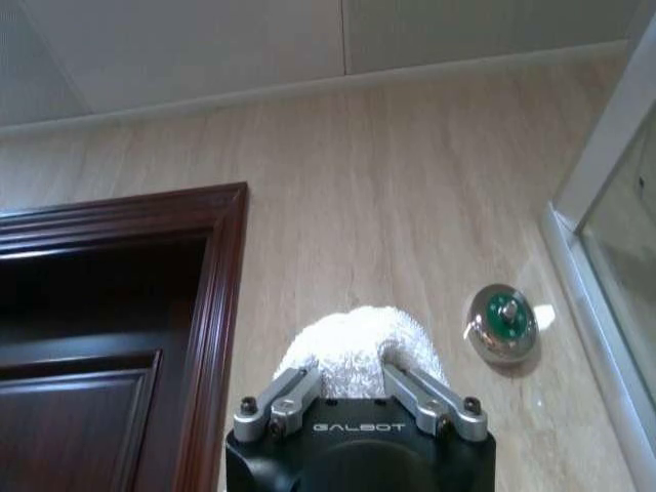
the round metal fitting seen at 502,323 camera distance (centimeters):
45.0
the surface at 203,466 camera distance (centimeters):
42.3
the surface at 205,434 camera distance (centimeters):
44.1
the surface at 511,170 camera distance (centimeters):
59.3
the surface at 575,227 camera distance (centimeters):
47.0
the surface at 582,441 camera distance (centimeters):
41.2
